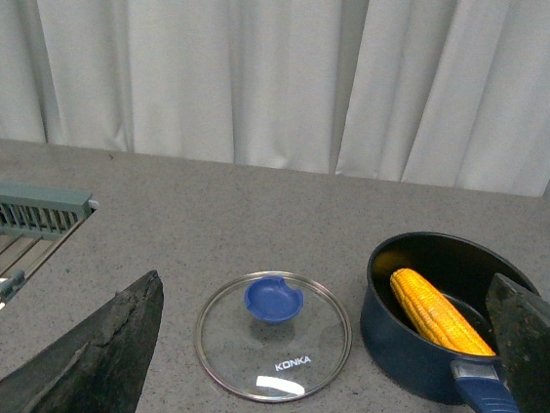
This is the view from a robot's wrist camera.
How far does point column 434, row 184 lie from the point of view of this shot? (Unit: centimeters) Approximately 72.4 cm.
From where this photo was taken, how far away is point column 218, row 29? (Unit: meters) Roughly 0.632 m.
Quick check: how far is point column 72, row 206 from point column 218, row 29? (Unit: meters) Estimated: 0.366 m.
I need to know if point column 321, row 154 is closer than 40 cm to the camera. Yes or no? no
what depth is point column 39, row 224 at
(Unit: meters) I'd say 0.658 m.
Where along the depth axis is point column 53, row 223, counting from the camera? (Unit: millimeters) Approximately 651 mm.
